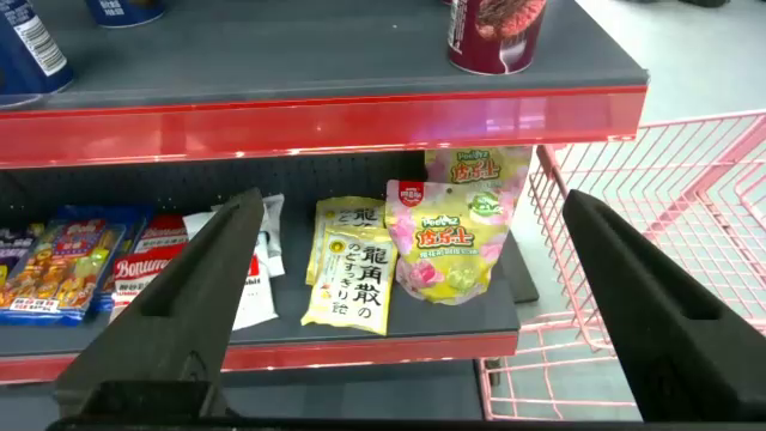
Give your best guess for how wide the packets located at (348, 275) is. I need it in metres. 0.120
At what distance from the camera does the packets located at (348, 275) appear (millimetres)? 641
